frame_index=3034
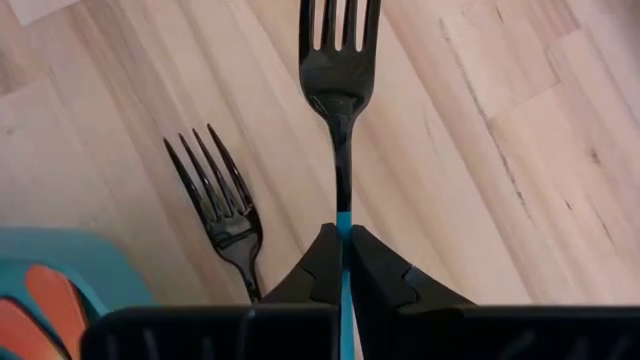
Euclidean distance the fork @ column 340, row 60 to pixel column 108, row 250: 13 cm
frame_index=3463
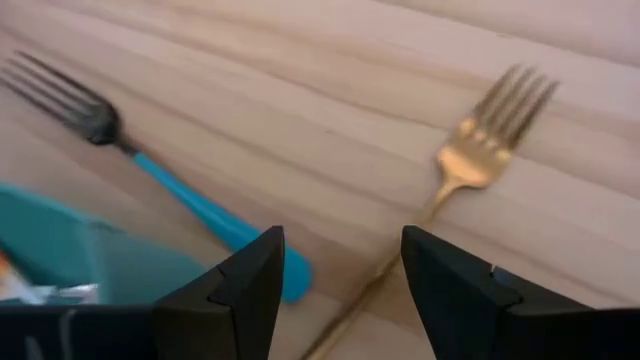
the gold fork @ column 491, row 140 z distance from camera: 14 cm
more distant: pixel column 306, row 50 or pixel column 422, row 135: Pixel column 306, row 50
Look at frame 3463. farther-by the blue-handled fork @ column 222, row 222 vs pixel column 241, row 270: 9 cm
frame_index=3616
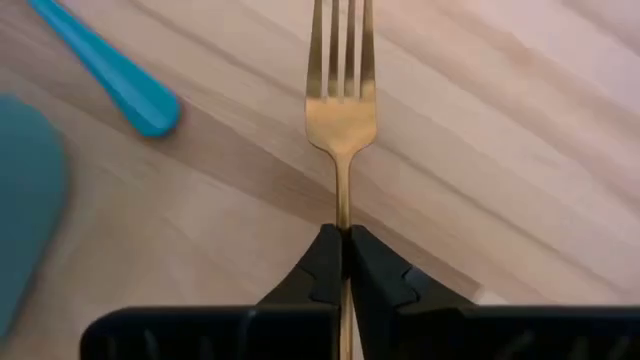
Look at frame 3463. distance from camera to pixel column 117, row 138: 19 cm
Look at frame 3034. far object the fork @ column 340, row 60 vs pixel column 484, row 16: Pixel column 484, row 16
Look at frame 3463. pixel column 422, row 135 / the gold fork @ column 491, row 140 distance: 3 cm
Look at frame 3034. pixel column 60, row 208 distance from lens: 15 cm
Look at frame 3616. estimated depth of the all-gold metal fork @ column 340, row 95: 11 cm
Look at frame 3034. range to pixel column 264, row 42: 16 cm
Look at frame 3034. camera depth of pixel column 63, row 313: 15 cm
